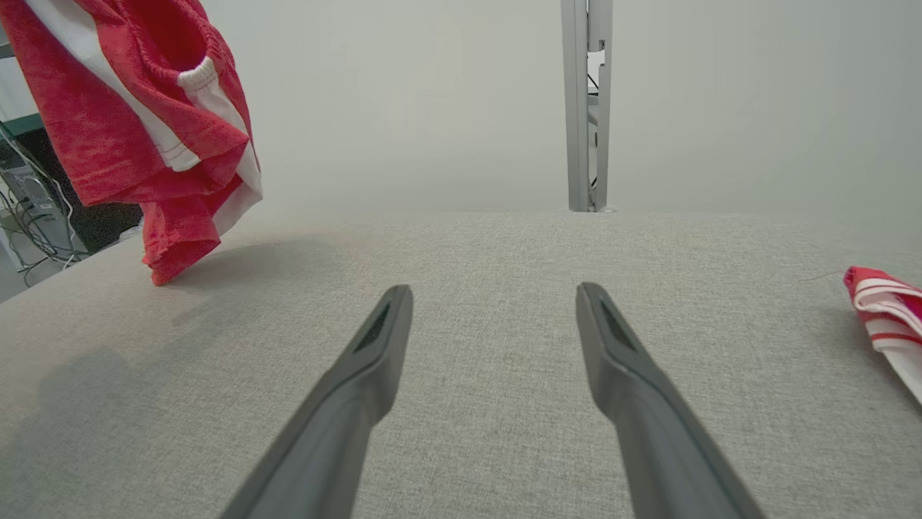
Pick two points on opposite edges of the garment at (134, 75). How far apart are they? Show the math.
Physical size ≈ 12.2 cm
Endpoints: (41, 116), (222, 38)
Apparent size = sqrt((222 - 41)^2 + (116 - 38)^2) = 197 px
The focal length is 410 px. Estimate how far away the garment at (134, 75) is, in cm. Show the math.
Distance = focal length * physical size / apparent size = 410 * 12.2 / 197 = 25.4 cm
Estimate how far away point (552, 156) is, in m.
0.688
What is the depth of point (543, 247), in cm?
35.3
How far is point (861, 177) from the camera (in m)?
0.568
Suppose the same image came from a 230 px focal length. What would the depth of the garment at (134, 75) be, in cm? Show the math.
Distance = focal length * physical size / apparent size = 230 * 12.2 / 197 = 14.2 cm
